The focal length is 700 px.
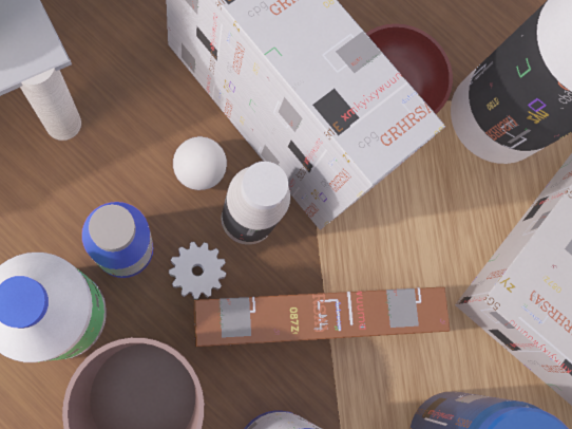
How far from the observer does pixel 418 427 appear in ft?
1.788

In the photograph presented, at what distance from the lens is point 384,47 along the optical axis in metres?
0.616

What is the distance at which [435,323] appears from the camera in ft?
1.776

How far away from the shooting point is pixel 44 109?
1.630 ft

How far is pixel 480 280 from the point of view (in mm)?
581

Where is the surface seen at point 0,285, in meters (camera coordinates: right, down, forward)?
(-0.165, 0.041, 0.399)

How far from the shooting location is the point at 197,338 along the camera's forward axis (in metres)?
0.513

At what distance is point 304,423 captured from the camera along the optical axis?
1.527 feet

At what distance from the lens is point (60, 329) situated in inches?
16.95

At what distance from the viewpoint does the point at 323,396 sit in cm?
56.4

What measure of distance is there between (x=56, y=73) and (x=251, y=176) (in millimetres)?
149

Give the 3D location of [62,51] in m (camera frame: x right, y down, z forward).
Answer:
(-0.148, -0.108, 0.455)

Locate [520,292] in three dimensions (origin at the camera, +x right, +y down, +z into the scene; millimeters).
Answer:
(176, 58, 542)
